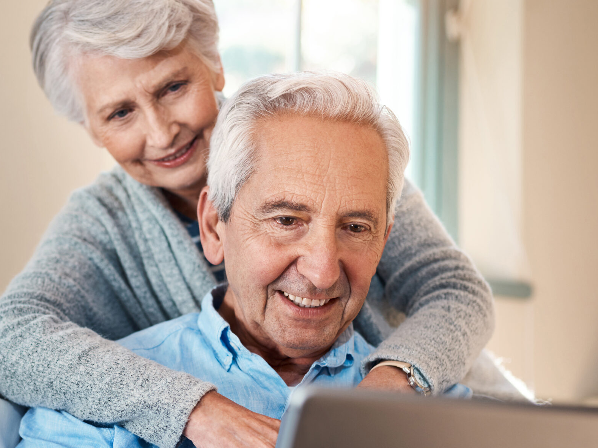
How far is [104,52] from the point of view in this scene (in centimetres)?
141

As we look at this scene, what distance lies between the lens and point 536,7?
2.96 meters

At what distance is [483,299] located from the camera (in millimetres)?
1416

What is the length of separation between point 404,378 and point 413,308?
0.31m

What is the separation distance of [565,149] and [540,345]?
72 centimetres

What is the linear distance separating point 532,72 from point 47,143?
5.71 ft

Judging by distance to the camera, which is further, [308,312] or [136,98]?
[136,98]

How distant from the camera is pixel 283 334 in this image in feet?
3.76

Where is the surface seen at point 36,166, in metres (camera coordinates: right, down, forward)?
(-0.72, -0.16, 2.16)

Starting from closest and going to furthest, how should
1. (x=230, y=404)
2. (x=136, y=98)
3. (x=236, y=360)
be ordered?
(x=230, y=404) < (x=236, y=360) < (x=136, y=98)

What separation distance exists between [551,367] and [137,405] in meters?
2.21

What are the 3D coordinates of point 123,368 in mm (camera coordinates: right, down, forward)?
(-236, 195, 1055)

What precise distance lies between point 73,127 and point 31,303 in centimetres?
110

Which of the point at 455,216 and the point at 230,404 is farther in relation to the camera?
the point at 455,216

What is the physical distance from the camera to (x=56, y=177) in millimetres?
2187

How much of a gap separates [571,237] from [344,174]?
210cm

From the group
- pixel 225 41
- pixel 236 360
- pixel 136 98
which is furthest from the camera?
pixel 225 41

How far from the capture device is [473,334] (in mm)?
1333

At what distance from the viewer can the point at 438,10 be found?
9.81ft

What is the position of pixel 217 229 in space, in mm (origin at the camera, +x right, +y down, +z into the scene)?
(-126, 9, 1227)

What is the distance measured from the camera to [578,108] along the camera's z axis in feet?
9.98

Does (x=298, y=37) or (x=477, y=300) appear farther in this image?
(x=298, y=37)

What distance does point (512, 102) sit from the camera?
2921 millimetres
